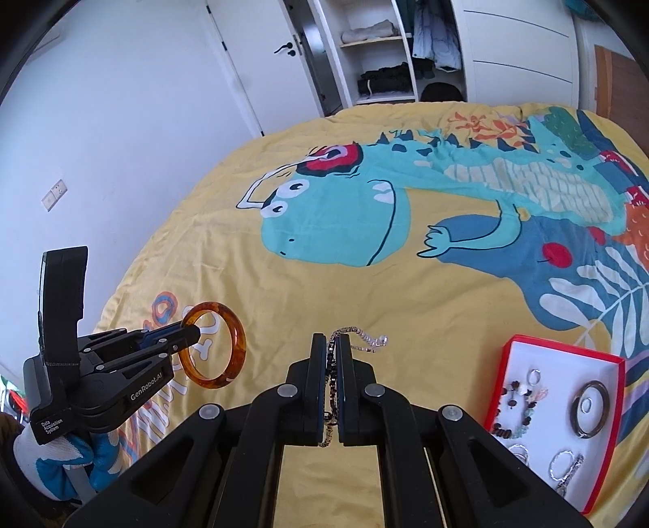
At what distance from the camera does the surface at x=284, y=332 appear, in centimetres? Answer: Somewhere near 35.9 centimetres.
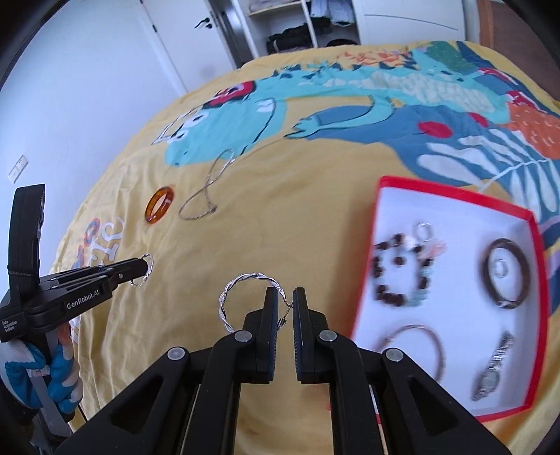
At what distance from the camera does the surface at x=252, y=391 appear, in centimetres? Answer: Somewhere near 15.5 centimetres.
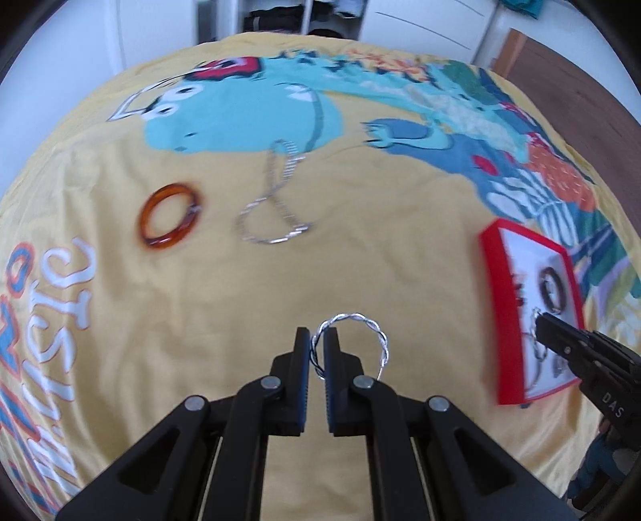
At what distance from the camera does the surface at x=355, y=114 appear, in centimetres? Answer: Somewhere near 33.7 centimetres.
